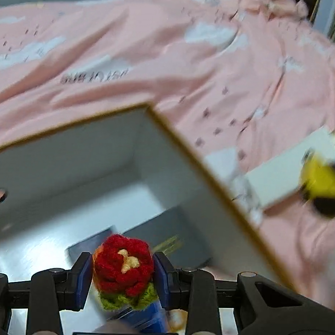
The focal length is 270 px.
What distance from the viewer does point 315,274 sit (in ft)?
0.984

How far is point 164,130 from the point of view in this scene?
28.2 cm

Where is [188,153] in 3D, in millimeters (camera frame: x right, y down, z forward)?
(20, -13, 264)

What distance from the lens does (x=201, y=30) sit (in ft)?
2.198

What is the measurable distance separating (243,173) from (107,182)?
0.201 meters

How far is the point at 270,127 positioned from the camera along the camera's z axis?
0.440 metres

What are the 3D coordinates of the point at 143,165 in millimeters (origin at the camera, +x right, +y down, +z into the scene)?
(-30, -3, 341)

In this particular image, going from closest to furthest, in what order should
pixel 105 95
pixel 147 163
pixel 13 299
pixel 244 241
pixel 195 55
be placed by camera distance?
pixel 13 299, pixel 244 241, pixel 147 163, pixel 105 95, pixel 195 55

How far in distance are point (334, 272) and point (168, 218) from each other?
23.7 cm

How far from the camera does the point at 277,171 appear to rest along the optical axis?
381 mm

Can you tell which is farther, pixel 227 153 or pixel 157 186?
pixel 227 153

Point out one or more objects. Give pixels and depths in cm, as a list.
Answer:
- white-and-gold box (292,170): 37.1 cm

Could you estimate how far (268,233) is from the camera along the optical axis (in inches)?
14.05

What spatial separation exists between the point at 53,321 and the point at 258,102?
53.5cm

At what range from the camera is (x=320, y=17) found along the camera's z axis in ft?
8.824

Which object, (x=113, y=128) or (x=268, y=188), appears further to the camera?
(x=268, y=188)

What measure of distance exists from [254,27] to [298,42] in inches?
6.97

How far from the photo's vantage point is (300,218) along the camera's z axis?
36.3cm
